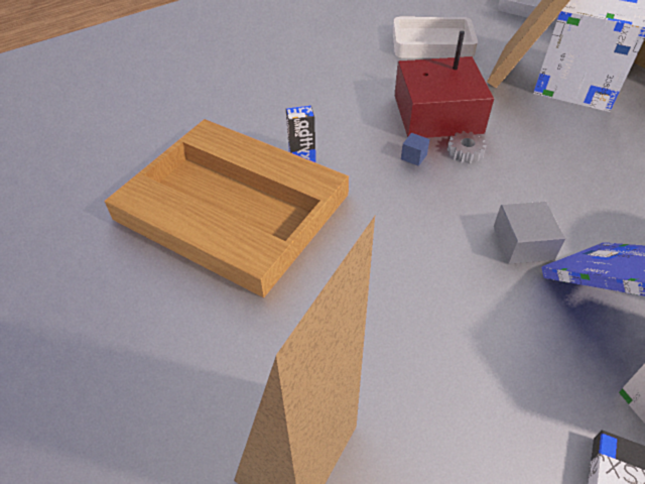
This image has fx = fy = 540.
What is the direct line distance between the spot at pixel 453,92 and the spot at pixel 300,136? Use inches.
6.0 inches
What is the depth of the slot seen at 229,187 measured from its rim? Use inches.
0.8 inches
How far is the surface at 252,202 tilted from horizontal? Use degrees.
0 deg
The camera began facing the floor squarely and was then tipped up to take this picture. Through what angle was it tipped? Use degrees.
41 deg
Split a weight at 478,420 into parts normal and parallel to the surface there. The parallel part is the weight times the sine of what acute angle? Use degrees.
0 deg
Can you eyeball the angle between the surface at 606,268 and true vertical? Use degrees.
47 deg
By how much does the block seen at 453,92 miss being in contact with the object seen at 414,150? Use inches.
0.6 inches
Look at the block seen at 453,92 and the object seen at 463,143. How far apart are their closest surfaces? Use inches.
0.3 inches
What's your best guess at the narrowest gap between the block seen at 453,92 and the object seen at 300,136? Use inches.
3.7 inches
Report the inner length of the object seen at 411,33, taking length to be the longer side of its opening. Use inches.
3.2 inches
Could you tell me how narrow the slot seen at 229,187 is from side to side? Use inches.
2.0 inches
